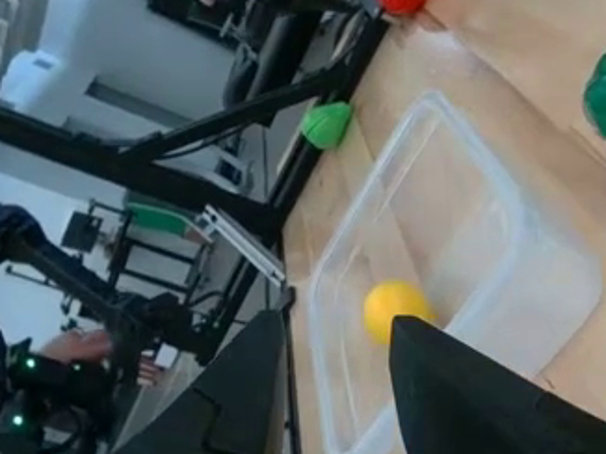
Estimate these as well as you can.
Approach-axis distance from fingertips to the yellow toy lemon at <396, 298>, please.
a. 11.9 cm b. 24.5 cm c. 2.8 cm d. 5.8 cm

b.

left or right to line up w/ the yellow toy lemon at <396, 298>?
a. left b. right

b.

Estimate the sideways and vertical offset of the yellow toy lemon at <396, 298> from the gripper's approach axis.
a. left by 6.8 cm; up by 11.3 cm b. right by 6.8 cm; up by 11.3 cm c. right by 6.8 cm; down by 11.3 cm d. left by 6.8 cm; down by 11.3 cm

c.

